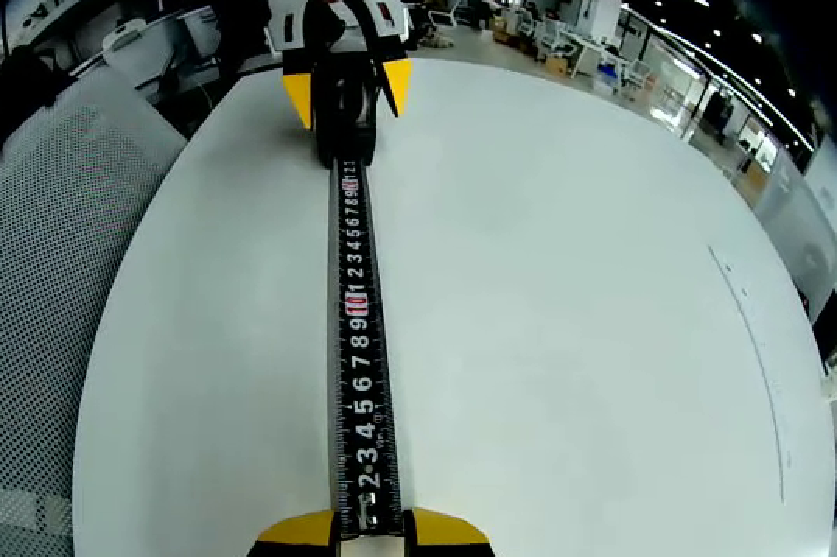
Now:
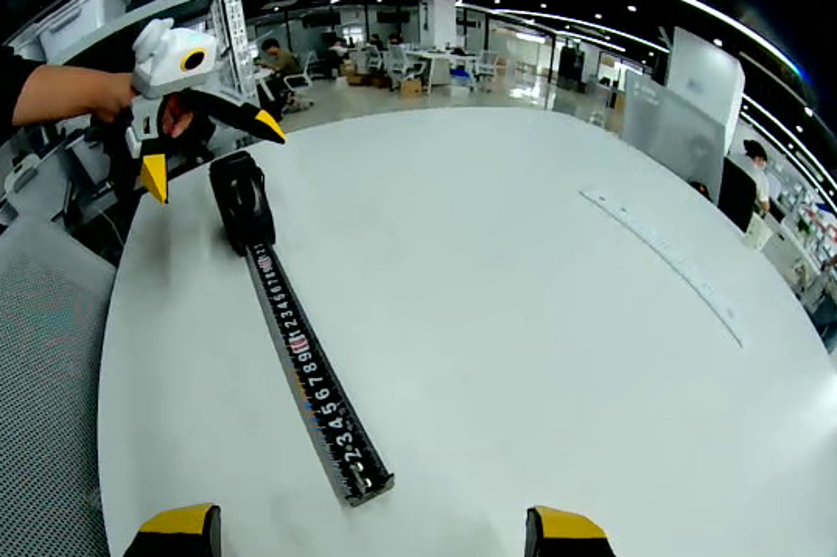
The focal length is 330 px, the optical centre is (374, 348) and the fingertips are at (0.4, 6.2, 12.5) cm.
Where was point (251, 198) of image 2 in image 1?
[357, 106]
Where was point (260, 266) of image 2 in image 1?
[343, 187]
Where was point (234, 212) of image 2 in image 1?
[331, 116]
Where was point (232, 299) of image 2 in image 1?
[301, 210]
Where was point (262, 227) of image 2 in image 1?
[359, 143]
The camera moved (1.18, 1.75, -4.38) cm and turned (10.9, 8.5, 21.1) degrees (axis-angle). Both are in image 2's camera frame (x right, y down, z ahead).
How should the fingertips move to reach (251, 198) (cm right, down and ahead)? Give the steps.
Match in image 1: (357, 106)
Lens distortion: too large to triangulate
Depth ≈ 25.8 cm
Right of the camera ≈ -11.0 cm
Down from the camera ≈ -13.4 cm
Offset = (right, down, depth) - fingertips = (-11.0, -13.4, 25.8) - (0.4, 6.2, 12.5) = (-11.4, -19.6, 13.3) cm
Would closing now pinch that exact spot? no
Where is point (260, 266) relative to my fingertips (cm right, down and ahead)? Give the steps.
Match in image 1: (343, 187)
Lens distortion: too large to triangulate
Depth ≈ 25.5 cm
Right of the camera ≈ -9.4 cm
Down from the camera ≈ -6.7 cm
Offset = (right, down, depth) - fingertips = (-9.4, -6.7, 25.5) - (0.4, 6.2, 12.5) = (-9.8, -12.9, 13.0) cm
Would closing now pinch that exact spot? no
